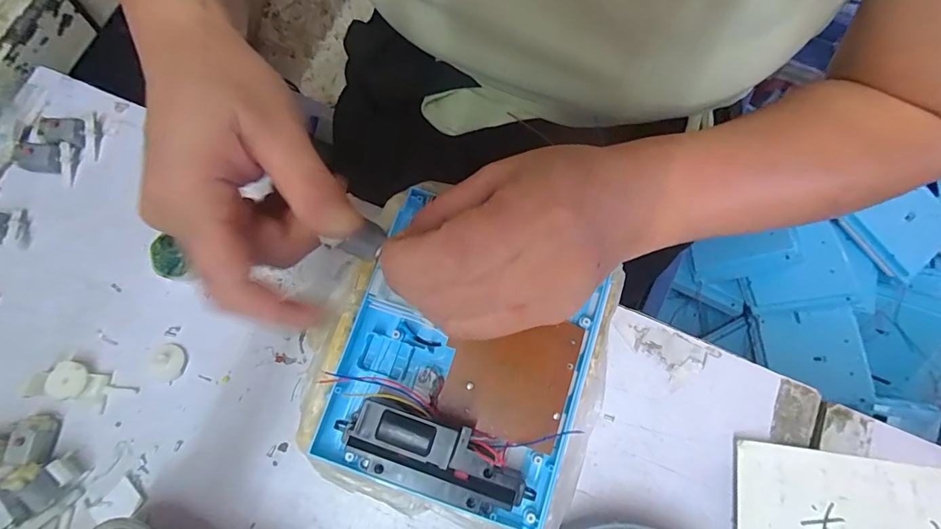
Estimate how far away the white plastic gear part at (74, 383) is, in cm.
28.6
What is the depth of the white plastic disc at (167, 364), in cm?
29.4
